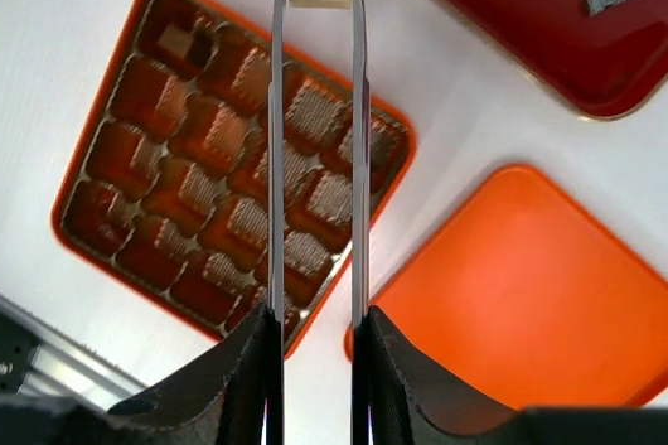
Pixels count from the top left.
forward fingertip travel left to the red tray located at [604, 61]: 19.6 centimetres
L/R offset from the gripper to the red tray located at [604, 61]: right 16.9 centimetres
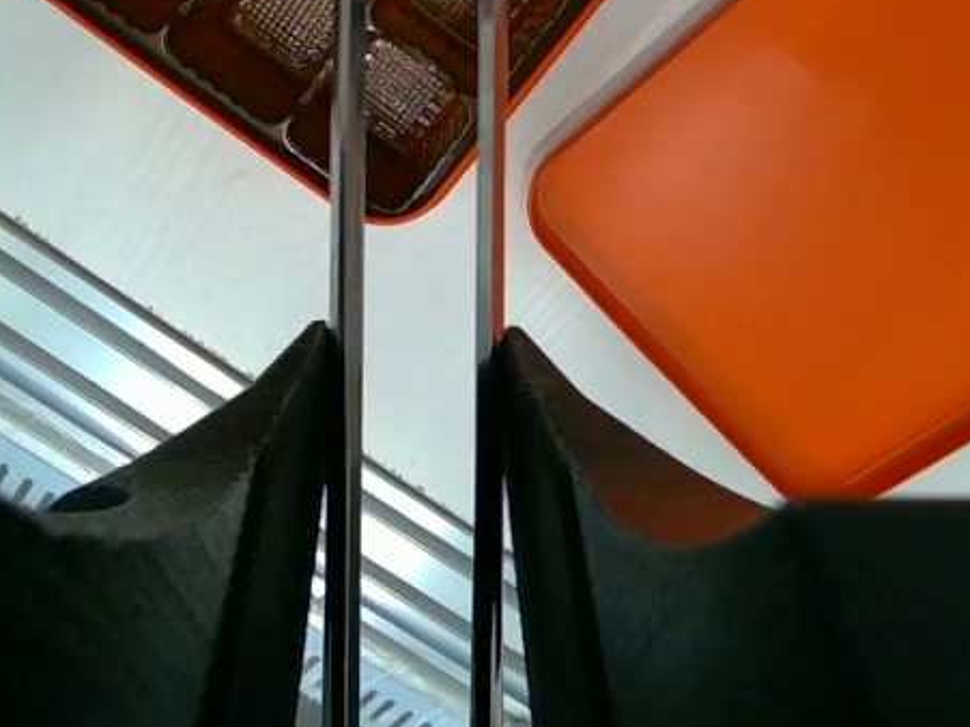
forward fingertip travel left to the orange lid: 11.1 centimetres
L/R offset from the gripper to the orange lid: right 14.3 centimetres
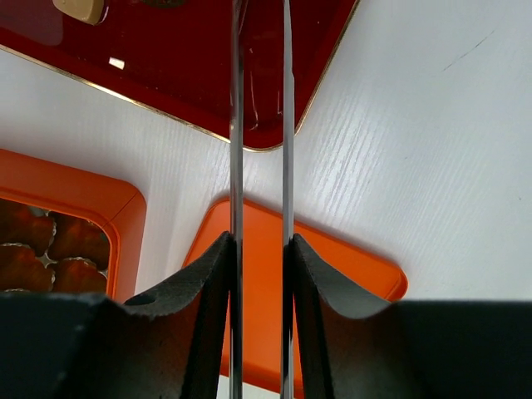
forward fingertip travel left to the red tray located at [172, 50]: 13.0 centimetres
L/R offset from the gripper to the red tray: left 6.0 centimetres
